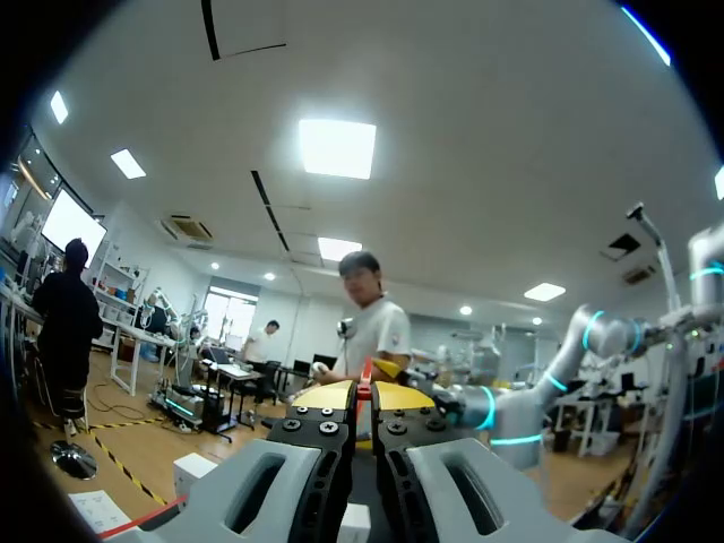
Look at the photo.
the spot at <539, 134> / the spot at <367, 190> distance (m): 1.7
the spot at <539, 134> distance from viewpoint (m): 1.2
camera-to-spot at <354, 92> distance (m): 1.2
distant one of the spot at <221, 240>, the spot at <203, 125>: spot at <221, 240>
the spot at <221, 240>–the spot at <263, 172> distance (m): 2.1
